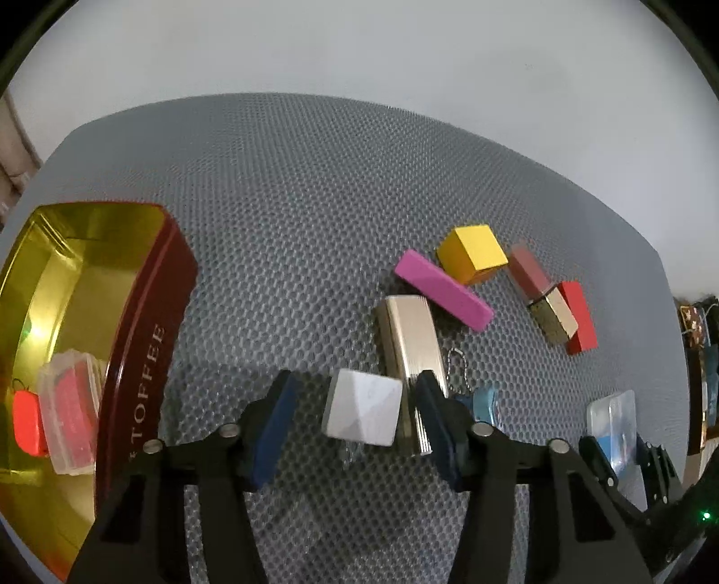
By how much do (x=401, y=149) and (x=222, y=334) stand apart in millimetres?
210

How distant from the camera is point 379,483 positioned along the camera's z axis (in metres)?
0.12

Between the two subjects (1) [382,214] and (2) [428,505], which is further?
(1) [382,214]

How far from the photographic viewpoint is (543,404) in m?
0.15

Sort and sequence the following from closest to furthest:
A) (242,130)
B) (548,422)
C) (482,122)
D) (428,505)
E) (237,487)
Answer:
(237,487)
(428,505)
(548,422)
(242,130)
(482,122)

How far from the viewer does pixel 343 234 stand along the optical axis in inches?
7.01

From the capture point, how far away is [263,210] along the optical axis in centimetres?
17.6

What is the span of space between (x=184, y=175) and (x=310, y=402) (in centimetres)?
20.0

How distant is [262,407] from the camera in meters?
0.08

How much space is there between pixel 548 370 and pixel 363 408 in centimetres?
14.8

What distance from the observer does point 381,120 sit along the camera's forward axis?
0.24m

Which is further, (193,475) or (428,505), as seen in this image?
(428,505)

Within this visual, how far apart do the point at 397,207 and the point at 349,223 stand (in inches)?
1.61

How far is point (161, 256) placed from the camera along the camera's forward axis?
4.40 inches

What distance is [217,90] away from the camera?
0.816 feet

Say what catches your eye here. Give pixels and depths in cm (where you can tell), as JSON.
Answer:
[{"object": "yellow cube", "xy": [472, 254], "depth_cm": 15.4}, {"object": "pink block", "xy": [443, 290], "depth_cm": 14.5}, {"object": "red insert", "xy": [70, 422]}, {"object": "gold box", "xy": [411, 355], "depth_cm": 13.2}, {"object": "white block", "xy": [363, 412], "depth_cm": 10.5}]

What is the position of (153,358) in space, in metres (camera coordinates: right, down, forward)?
(-0.104, 0.031, 0.112)

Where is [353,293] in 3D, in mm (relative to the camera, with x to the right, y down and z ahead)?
(-2, -3, 163)
